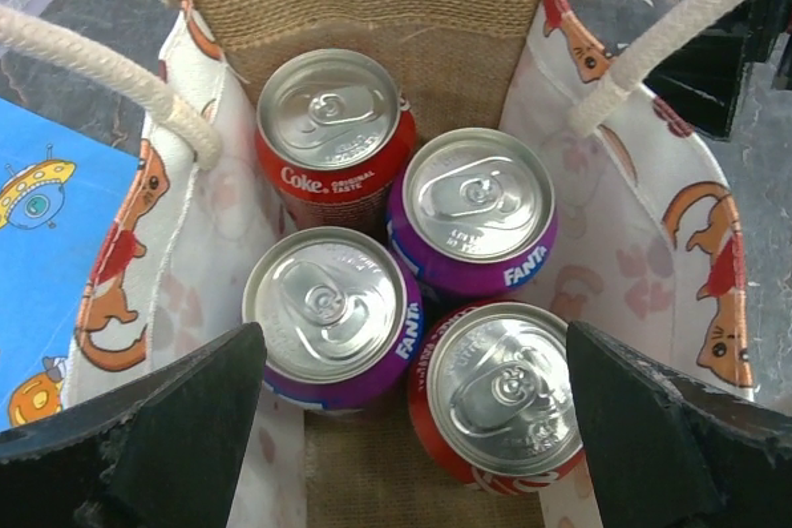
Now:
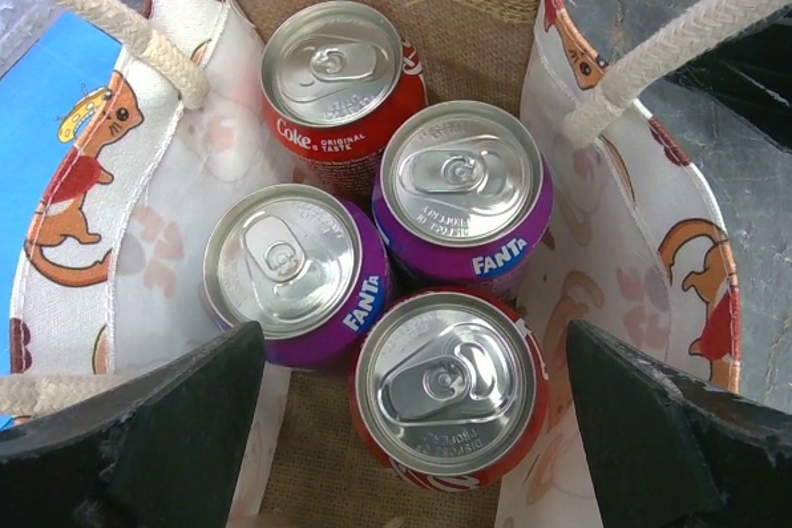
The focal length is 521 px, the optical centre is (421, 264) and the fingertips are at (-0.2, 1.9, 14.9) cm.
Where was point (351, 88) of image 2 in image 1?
[354, 129]
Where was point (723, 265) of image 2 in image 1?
[727, 216]
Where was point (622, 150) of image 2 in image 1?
[623, 135]
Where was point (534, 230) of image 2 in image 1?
[551, 235]
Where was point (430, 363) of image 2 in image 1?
[496, 371]
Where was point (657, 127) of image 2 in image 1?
[661, 104]
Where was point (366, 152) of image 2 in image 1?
[374, 188]
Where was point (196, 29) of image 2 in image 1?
[202, 90]
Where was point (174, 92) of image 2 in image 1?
[192, 154]
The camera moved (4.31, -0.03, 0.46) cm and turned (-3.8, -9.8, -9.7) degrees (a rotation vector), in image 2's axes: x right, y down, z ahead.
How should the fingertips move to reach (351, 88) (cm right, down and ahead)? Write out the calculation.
Match in image 1: (354, 129)
Lens distortion: small
Corrected for the turn = (354, 129) rotated by (3.8, 9.8, 9.7) degrees = (470, 90)
Parallax in x = 470 - 351 = 119 px
Pixels from centre = 470 - 421 = 49 px
Depth = (focal length * move right - pixels from centre * move ahead) / parallax = (521 * 4.31 - 49 * 0.46) / 119 = (2245.51 - 22.54) / 119 = 2222.97 / 119 = 18.7 cm
Right of the camera = (x - centre x) * depth / focal length = (351 - 421) * 18.7 / 521 = -2.5 cm
Down from the camera = (y - centre y) * depth / focal length = (88 - 264) * 18.7 / 521 = -6.3 cm
Offset = (right, down, depth) - fingertips = (-2.5, -6.3, 18.7) - (-0.2, 1.9, 14.9) = (-2.3, -8.2, 3.8) cm
Would closing now pinch that exact spot? no
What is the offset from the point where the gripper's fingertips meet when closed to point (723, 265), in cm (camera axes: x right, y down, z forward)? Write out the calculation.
Match in image 1: (727, 216)
Lens distortion: small
Corrected for the turn = (727, 216) rotated by (3.8, 9.8, 9.7) degrees = (871, 240)
Parallax in x = 871 - 723 = 148 px
Pixels from centre = 871 - 421 = 450 px
Depth = (focal length * move right - pixels from centre * move ahead) / parallax = (521 * 4.31 - 450 * 0.46) / 148 = (2245.51 - 207) / 148 = 2038.51 / 148 = 13.8 cm
Right of the camera = (x - centre x) * depth / focal length = (723 - 421) * 13.8 / 521 = 8.0 cm
Down from the camera = (y - centre y) * depth / focal length = (265 - 264) * 13.8 / 521 = 0.0 cm
Offset = (right, down, depth) - fingertips = (8.0, 0.0, 13.8) - (-0.2, 1.9, 14.9) = (8.2, -1.9, -1.1) cm
Would closing now pinch that exact spot? no
